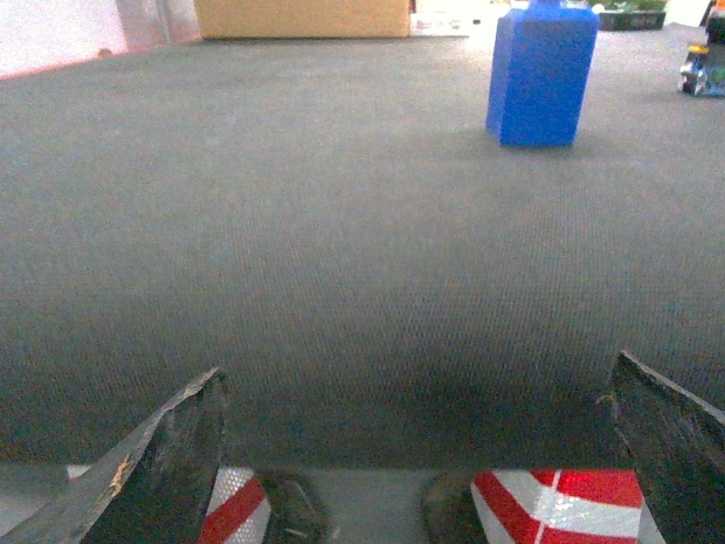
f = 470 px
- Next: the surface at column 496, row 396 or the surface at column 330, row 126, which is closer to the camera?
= surface at column 496, row 396
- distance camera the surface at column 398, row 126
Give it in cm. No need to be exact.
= 34
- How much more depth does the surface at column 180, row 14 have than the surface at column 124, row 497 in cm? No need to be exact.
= 113
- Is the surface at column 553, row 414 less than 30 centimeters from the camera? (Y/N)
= Y
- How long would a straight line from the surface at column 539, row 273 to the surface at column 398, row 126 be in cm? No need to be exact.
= 20
